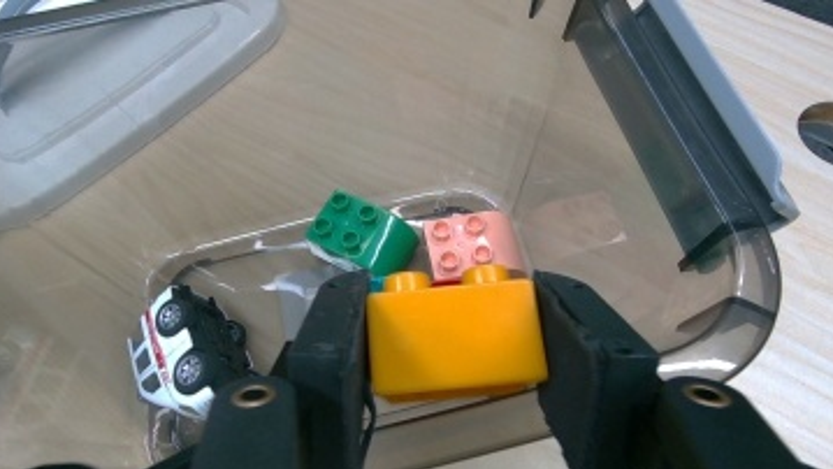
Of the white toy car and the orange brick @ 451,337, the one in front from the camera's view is the orange brick.
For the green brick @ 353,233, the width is 29 millimeters.
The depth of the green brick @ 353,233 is 243 millimeters.
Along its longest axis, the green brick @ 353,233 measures 51 millimeters.
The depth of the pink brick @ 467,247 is 238 millimeters.
